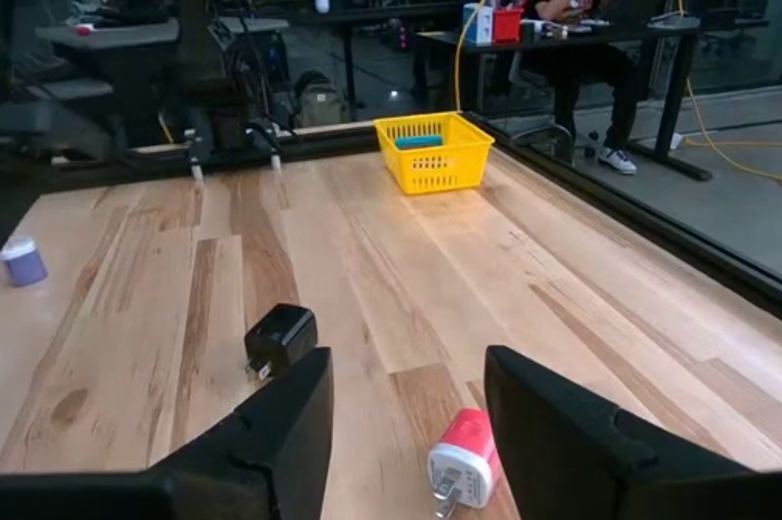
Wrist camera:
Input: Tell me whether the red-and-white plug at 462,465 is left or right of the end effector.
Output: Right!
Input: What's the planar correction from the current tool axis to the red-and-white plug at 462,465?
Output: Go 3.1 cm right and 9.8 cm down.
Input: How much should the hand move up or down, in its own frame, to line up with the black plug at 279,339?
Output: The gripper should go 8.7 cm down.
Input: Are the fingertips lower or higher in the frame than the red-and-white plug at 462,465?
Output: In the frame, the fingertips appear higher than the red-and-white plug at 462,465.
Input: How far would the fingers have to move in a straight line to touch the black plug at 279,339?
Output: Around 21.1 cm to the black plug at 279,339.
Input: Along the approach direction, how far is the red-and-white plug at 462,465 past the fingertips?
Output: 8.2 cm more.
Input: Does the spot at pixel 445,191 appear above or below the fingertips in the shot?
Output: The spot at pixel 445,191 appears above the fingertips in the shot.
